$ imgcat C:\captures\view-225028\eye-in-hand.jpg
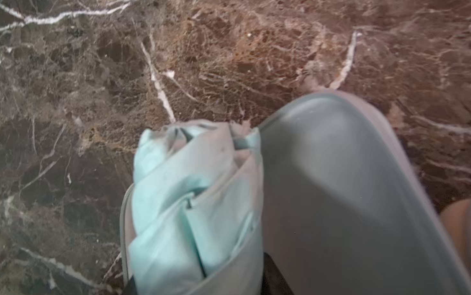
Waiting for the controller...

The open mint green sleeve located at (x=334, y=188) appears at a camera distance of 14.7 centimetres.
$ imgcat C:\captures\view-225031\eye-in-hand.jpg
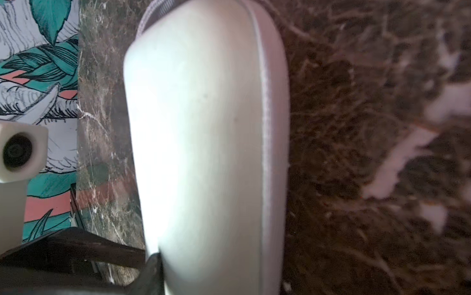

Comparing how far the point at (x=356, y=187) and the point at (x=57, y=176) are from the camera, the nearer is the point at (x=356, y=187).
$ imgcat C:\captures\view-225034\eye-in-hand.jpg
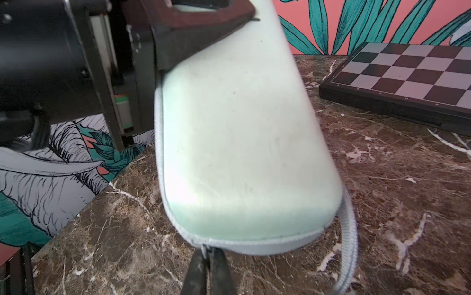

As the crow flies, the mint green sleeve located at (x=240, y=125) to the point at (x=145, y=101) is 5.2 centimetres.
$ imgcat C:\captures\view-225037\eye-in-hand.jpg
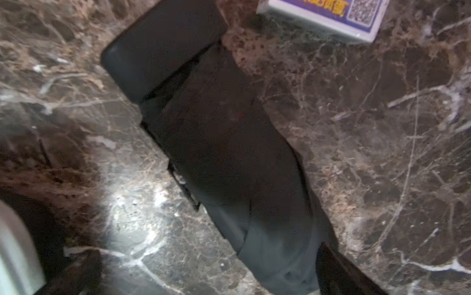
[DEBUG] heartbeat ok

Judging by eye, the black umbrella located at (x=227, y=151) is 9.4 centimetres from the camera.
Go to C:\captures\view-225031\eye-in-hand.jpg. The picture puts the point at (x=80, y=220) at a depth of 40.1 centimetres.
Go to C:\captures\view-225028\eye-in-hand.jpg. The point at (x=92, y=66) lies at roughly 19.4 centimetres from the camera.
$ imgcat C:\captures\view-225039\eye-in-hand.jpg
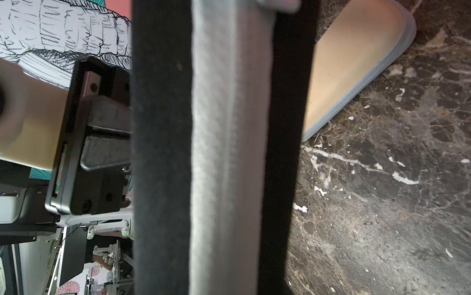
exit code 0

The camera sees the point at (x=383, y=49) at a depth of 22.4 centimetres.
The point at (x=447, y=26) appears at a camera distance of 21.7 centimetres.
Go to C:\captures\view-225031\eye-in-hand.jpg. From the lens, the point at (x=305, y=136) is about 9.2 centimetres away.
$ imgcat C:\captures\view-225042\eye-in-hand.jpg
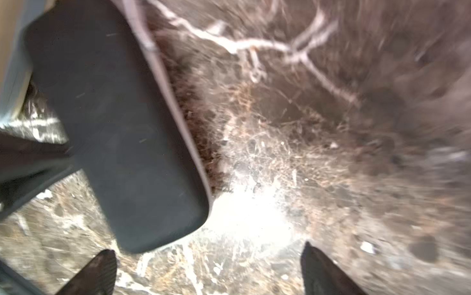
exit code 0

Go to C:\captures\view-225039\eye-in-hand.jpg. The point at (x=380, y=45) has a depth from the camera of 22.3 centimetres.
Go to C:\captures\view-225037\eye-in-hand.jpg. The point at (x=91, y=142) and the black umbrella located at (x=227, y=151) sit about 8.2 centimetres from each other.
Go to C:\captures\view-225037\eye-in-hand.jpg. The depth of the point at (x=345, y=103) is 15.2 centimetres.
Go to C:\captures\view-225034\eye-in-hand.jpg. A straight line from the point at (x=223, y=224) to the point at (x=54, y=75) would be 8.9 centimetres long.
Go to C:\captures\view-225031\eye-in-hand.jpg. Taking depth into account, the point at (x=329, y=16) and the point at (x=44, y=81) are 45.5 centimetres apart.
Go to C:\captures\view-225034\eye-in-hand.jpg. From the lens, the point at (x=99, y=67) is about 8.0 centimetres away.
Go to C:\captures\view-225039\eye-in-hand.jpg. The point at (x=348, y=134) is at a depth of 28.4 centimetres.
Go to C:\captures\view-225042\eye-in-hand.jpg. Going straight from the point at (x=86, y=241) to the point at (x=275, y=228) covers 21.1 centimetres.
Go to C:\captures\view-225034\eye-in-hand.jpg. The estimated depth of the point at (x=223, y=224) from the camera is 8.2 centimetres.
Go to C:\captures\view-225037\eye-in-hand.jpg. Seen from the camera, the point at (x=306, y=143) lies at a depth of 15.3 centimetres.
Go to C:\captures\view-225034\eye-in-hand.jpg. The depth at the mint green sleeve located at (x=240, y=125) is 9.7 centimetres.
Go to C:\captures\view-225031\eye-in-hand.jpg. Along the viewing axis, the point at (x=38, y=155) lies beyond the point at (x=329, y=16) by 4.2 centimetres.
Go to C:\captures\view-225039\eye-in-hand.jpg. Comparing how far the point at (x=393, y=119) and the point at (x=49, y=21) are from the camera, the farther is the point at (x=49, y=21).
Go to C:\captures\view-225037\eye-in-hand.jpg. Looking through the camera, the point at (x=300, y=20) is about 11.5 centimetres away.
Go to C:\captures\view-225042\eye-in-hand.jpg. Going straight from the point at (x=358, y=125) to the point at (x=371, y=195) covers 4.4 centimetres.
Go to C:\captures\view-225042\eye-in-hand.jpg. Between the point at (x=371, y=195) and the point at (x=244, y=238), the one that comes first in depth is the point at (x=371, y=195).
